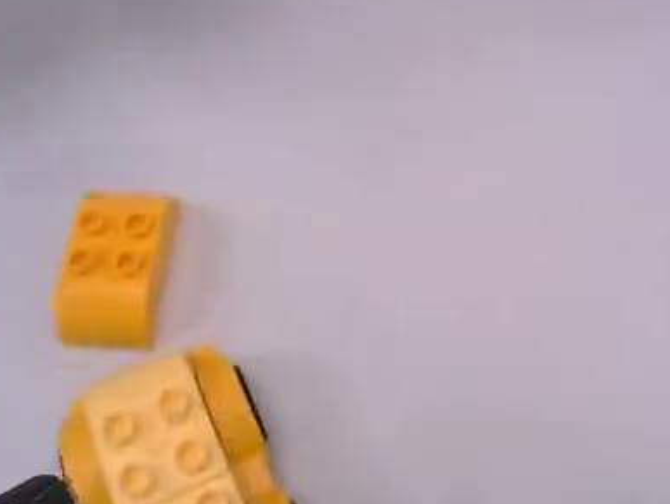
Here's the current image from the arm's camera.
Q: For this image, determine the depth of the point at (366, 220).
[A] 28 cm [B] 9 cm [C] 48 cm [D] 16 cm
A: [A]
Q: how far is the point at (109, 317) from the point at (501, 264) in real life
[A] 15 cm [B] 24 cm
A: [A]
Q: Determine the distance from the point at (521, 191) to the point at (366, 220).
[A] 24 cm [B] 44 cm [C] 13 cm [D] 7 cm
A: [D]
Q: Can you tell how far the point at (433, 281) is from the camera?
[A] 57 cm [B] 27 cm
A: [B]
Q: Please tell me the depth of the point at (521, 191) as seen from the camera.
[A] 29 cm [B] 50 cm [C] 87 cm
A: [A]
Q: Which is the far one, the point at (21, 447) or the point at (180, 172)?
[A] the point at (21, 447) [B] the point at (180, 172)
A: [B]
